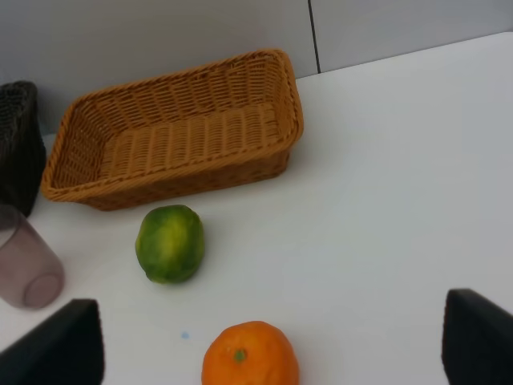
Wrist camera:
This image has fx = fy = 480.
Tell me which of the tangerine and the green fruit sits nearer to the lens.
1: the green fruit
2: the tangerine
2

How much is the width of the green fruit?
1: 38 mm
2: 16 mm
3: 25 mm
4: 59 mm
4

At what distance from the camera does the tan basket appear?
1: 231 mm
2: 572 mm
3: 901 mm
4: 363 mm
2

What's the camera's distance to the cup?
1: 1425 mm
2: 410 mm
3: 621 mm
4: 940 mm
2

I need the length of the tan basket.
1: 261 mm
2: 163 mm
1

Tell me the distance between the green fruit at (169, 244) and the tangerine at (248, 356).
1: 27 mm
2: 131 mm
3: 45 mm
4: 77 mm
2

